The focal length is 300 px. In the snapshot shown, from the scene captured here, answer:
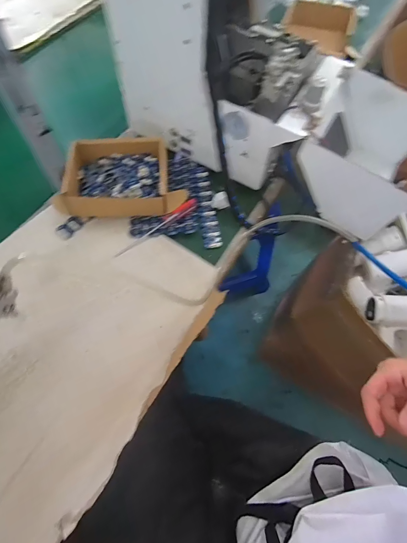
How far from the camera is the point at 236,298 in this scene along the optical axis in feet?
3.88

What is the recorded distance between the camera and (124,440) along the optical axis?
39.2cm

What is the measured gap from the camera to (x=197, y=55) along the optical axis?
0.42 meters

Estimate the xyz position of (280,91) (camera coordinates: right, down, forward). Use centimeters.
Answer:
(11.7, -27.4, 45.2)

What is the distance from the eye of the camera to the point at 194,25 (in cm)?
39.0

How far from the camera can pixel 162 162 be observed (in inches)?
20.58

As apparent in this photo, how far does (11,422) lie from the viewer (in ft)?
1.29

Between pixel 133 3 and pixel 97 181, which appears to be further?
pixel 97 181

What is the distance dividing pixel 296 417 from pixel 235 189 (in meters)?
0.89

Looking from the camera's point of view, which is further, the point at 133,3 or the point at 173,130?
the point at 173,130

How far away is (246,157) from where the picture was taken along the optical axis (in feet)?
1.68

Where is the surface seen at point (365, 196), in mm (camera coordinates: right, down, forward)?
(245, -112, 446)

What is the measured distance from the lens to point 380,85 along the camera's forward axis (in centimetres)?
52.5

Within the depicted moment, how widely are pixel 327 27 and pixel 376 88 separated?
0.30 meters

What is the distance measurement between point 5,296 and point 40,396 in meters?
0.17

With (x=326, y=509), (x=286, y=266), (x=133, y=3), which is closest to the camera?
(x=326, y=509)

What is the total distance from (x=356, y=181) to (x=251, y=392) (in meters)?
0.89

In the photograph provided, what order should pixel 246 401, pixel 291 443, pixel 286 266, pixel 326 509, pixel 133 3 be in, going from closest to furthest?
pixel 326 509
pixel 133 3
pixel 291 443
pixel 246 401
pixel 286 266

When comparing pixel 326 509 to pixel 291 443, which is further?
pixel 291 443

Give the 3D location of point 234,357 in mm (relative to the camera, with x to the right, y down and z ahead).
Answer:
(119, 324, 1125)

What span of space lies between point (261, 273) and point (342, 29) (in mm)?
730

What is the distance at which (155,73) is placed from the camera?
19.21 inches

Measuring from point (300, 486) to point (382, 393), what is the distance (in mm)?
223
